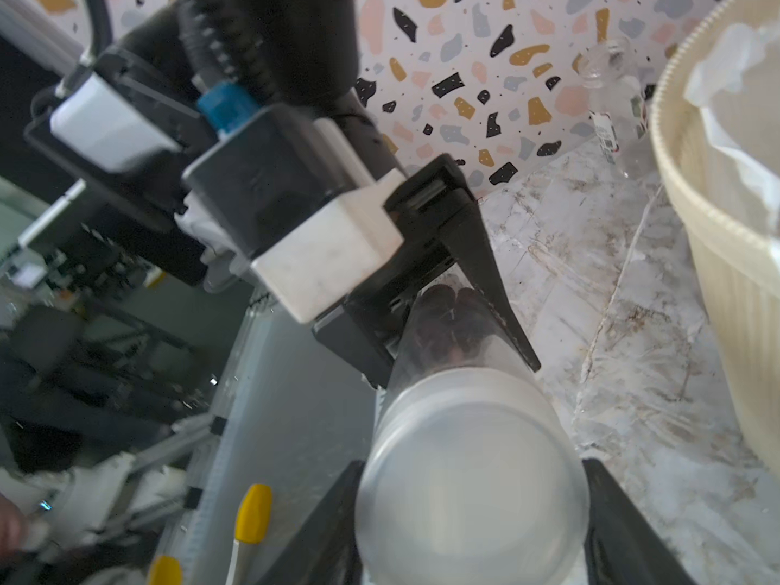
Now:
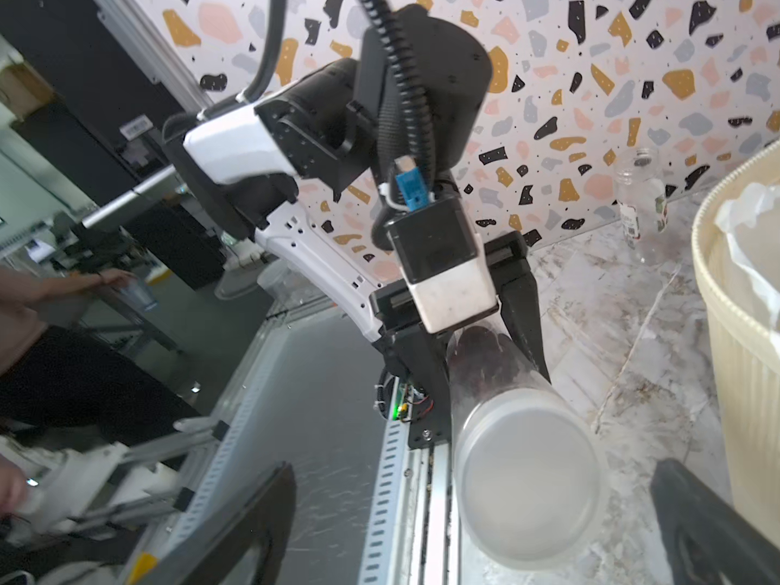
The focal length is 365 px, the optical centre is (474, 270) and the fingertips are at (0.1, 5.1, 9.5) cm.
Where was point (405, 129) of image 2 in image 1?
[203, 36]
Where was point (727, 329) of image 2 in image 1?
[708, 245]
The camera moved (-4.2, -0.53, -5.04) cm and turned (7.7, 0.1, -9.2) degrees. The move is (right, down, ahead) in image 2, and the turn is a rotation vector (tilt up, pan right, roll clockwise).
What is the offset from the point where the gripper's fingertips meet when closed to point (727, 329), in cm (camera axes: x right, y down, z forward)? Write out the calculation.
Same point in image 1: (708, 245)
Lens distortion: small
With the camera's turn undone = (708, 245) rotated by (-7.7, -0.1, 9.2) degrees = (706, 332)
Shift in x = 706 - 727 = -21 px
Pixels from centre = 706 - 474 = 232 px
Depth = (focal length * move right - pixels from centre * move ahead) / shift = (365 * (-4.2) - 232 * (-5.04)) / (-21) = (-1533 - (-1169.28)) / (-21) = -363.72 / (-21) = 17.3 cm
Right of the camera: about 12.0 cm
Down from the camera: about 2.6 cm
From the fingertips = (right, down, depth) - fingertips = (12.0, 2.6, 17.3) - (0.1, 5.1, 9.5) = (11.9, -2.5, 7.8) cm
Between the fingers? no
